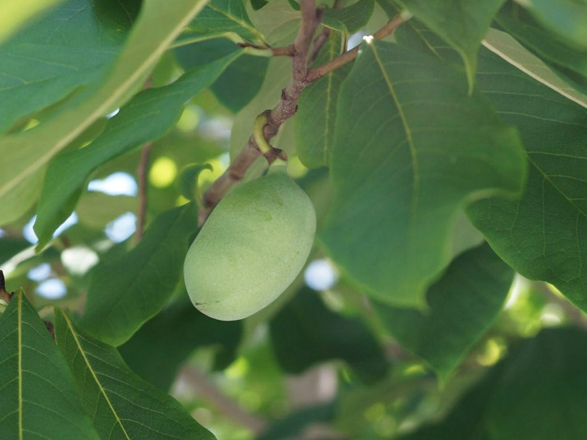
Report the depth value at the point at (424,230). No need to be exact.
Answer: Approx. 55 cm
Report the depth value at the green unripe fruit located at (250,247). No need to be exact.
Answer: Approx. 67 cm
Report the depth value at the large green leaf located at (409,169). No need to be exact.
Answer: Approx. 59 cm
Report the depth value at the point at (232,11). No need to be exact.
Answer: Approx. 67 cm
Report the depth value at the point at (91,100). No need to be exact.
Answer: Approx. 58 cm
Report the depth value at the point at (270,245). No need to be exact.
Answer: Approx. 67 cm
